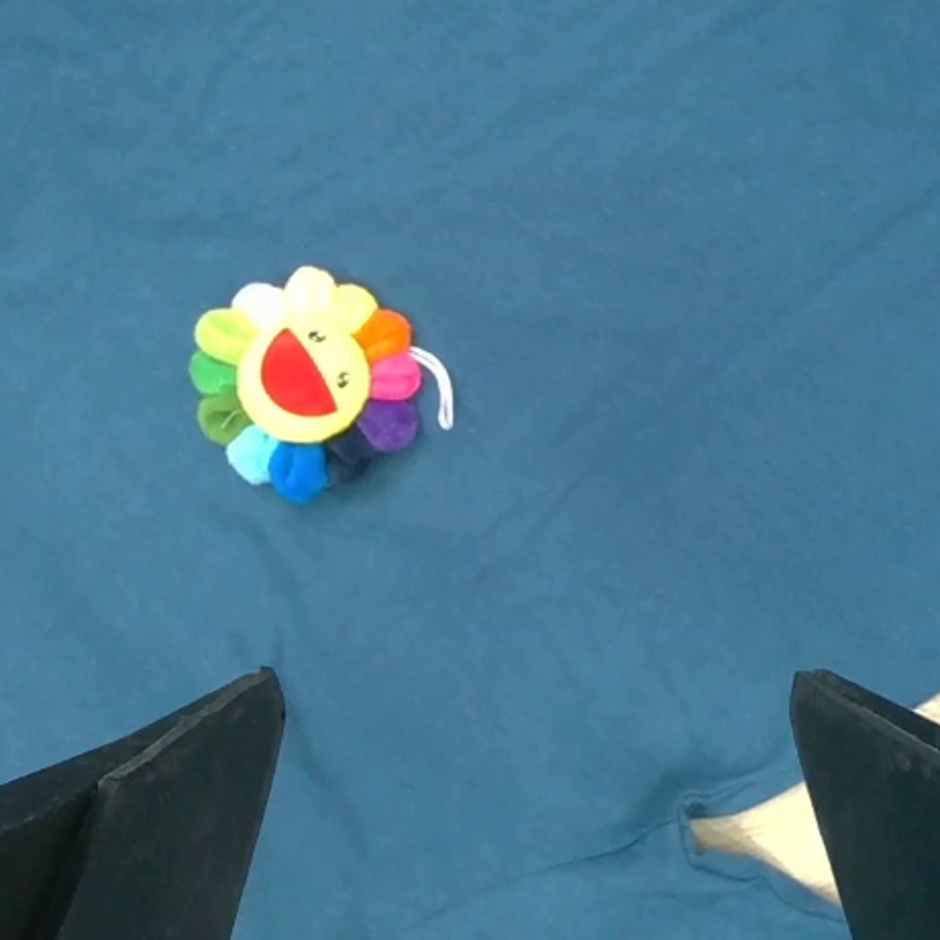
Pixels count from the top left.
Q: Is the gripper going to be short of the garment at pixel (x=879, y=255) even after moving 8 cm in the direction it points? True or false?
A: true
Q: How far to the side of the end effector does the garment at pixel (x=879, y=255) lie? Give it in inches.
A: Looks like 4.2 in to the right.
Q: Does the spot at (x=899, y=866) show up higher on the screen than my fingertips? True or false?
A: False.
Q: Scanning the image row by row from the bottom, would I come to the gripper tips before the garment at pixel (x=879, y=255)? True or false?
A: True.
